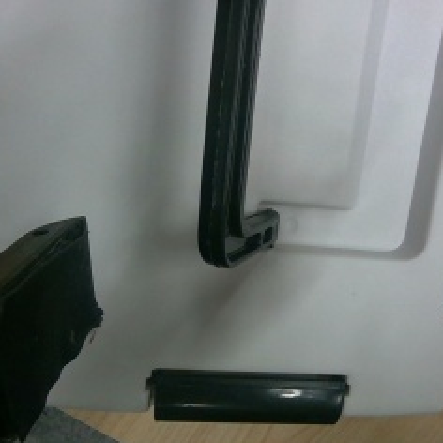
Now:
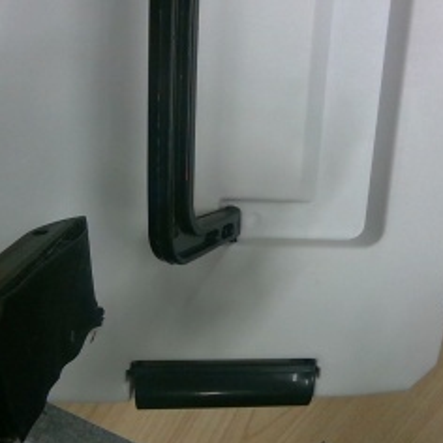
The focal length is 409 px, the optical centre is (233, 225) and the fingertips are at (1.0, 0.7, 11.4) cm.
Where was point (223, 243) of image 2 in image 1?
[262, 248]
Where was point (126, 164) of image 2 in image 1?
[164, 159]
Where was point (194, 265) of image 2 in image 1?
[235, 270]
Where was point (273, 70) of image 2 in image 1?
[323, 69]
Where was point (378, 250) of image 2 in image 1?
[418, 264]
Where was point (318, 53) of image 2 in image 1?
[370, 54]
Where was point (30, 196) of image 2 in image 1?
[57, 188]
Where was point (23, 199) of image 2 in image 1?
[49, 192]
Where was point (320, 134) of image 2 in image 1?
[366, 138]
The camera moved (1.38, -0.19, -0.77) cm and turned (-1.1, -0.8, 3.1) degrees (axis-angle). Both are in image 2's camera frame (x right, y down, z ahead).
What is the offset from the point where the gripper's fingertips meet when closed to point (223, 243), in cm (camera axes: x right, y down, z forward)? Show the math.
Match in image 1: (262, 248)
Lens distortion: small
Without the rotation = (262, 248) rotated by (1.1, 0.8, -3.1) degrees = (269, 238)
Disparity in x = 269 − 223 = 46 px
Pixels from centre = 269 − 233 = 36 px
Depth = (focal length × move right − pixels from centre × move ahead) ÷ disparity = (409 × 1.38 − 36 × (-0.77)) ÷ 46 = (564.42 − (-27.72)) ÷ 46 = 592.14 ÷ 46 = 12.9 cm
Right of the camera = (x − centre x) × depth ÷ focal length = (223 − 233) × 12.9 ÷ 409 = -0.3 cm
Down from the camera = (y − centre y) × depth ÷ focal length = (243 − 225) × 12.9 ÷ 409 = 0.6 cm
From the fingertips = (right, down, depth) − fingertips = (-0.3, 0.6, 12.9) − (1.0, 0.7, 11.4) = (-1.3, -0.1, 1.5) cm
Between the fingers? no
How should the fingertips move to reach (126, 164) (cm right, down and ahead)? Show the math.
Match in image 1: (164, 159)
Lens distortion: small
Without the rotation = (164, 159) rotated by (1.1, 0.8, -3.1) degrees = (166, 155)
Disparity in x = 166 − 126 = 40 px
Pixels from centre = 166 − 233 = -67 px
Depth = (focal length × move right − pixels from centre × move ahead) ÷ disparity = (409 × 1.38 − (-67) × (-0.77)) ÷ 40 = (564.42 − 51.59) ÷ 40 = 512.83 ÷ 40 = 12.8 cm
Right of the camera = (x − centre x) × depth ÷ focal length = (126 − 233) × 12.8 ÷ 409 = -3.3 cm
Down from the camera = (y − centre y) × depth ÷ focal length = (164 − 225) × 12.8 ÷ 409 = -1.9 cm
From the fingertips = (right, down, depth) − fingertips = (-3.3, -1.9, 12.8) − (1.0, 0.7, 11.4) = (-4.3, -2.6, 1.4) cm
Between the fingers? no
